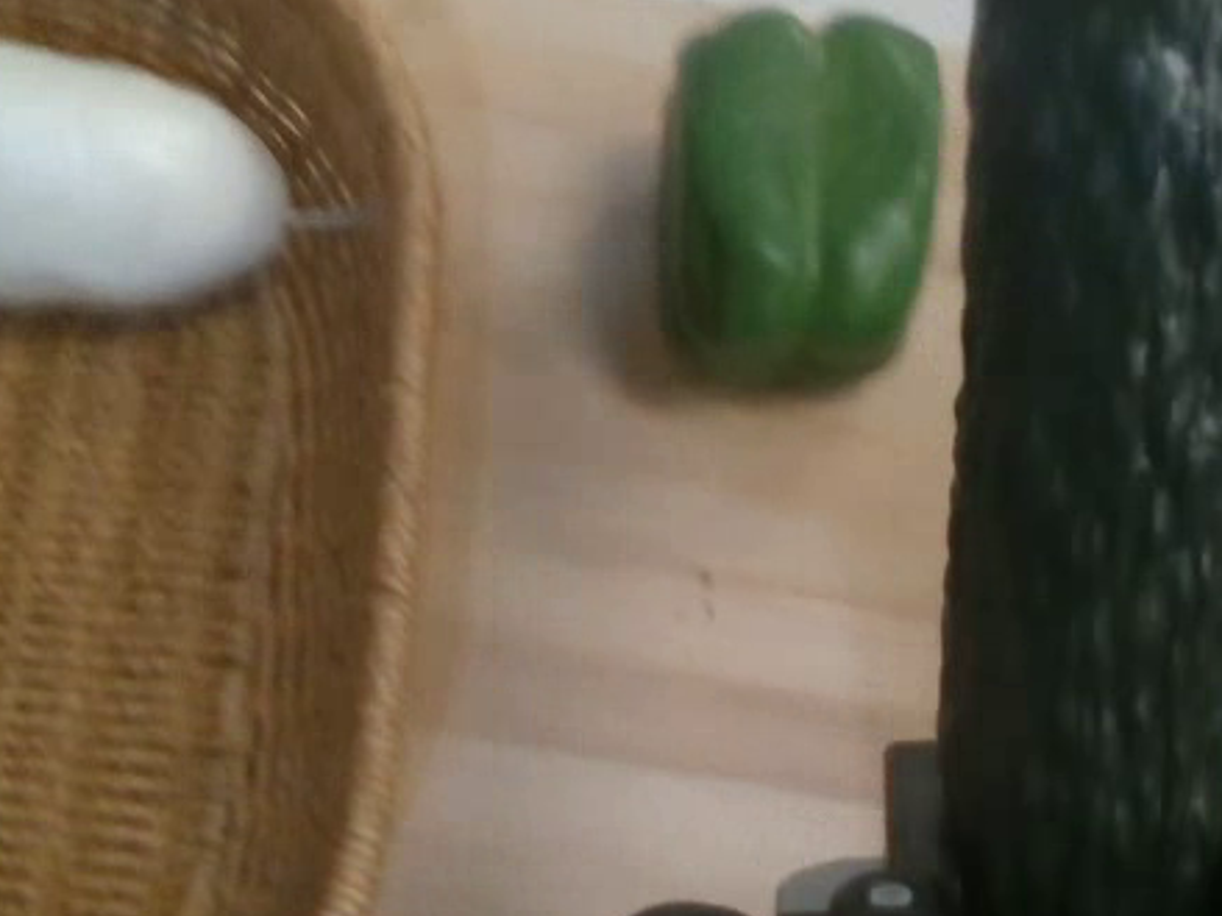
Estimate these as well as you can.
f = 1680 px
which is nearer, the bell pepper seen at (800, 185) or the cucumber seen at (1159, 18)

the cucumber

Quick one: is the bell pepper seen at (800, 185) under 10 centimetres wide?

yes

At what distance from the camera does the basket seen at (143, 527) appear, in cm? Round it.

40 centimetres

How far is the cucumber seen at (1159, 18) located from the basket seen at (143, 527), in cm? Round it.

32 centimetres

